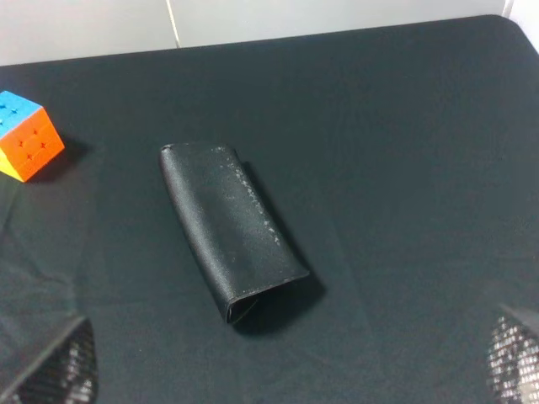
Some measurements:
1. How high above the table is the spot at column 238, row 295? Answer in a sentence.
It's 27 millimetres up.
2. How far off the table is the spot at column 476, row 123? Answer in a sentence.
It's 0 millimetres up.
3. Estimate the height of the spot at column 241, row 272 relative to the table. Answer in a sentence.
Its height is 24 millimetres.
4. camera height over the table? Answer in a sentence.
The camera is at 346 millimetres.
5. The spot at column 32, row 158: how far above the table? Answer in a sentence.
It's 17 millimetres up.
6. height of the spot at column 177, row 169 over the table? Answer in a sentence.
Its height is 35 millimetres.
